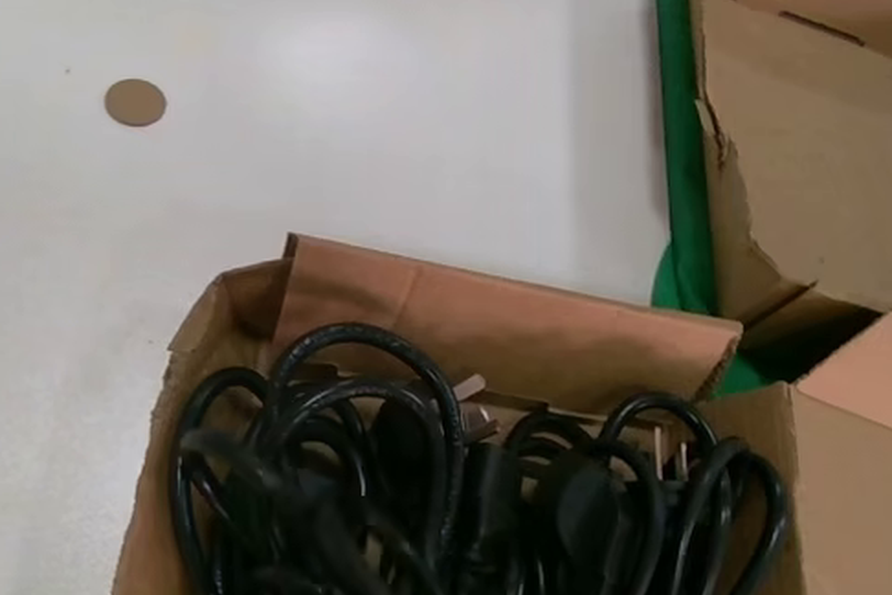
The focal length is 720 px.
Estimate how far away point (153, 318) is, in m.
0.282
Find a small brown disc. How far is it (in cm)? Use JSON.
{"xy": [133, 101], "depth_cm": 31.8}
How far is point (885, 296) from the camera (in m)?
0.362
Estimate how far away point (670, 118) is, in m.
0.378
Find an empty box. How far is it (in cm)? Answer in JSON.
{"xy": [817, 131], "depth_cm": 39.8}
